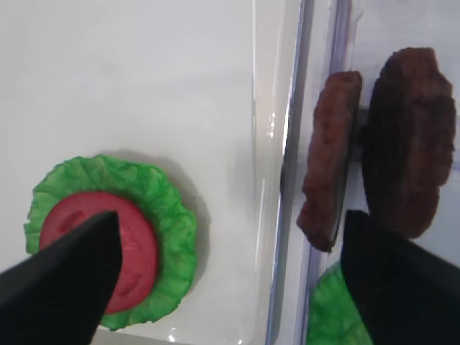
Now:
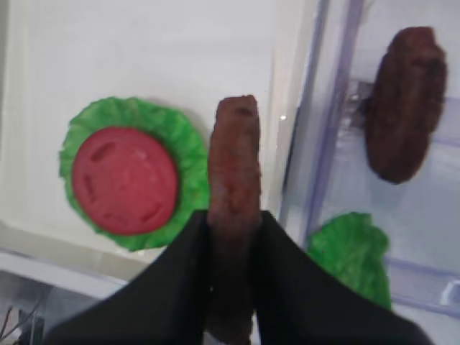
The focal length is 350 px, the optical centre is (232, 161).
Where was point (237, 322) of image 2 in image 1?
moved
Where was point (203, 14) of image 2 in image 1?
[168, 55]
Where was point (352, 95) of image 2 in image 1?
hidden
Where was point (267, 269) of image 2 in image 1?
on the gripper
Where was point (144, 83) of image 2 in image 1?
[112, 136]
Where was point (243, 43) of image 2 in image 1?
[216, 81]
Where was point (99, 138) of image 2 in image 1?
[65, 206]
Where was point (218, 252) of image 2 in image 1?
moved
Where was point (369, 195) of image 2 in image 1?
hidden
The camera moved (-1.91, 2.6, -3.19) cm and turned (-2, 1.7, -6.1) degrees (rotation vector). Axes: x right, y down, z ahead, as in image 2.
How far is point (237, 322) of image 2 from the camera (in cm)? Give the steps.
Same point in image 1: it moved, so can't triangulate
Depth ≈ 10.4 cm
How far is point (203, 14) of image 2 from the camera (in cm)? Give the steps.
Same point in image 1: (168, 55)
Lens distortion: small
Corrected for the turn = (168, 55) rotated by (2, -1.7, 6.1) degrees = (169, 34)
Disparity in x = 169 - 203 = -34 px
Pixels from centre = 169 - 232 = -63 px
Depth = (focal length · move right - pixels from centre · move ahead) / disparity = (350 · (-1.91) - (-63) · (-3.19)) / (-34) = (-668.5 - 200.97) / (-34) = -869.47 / (-34) = 25.6 cm
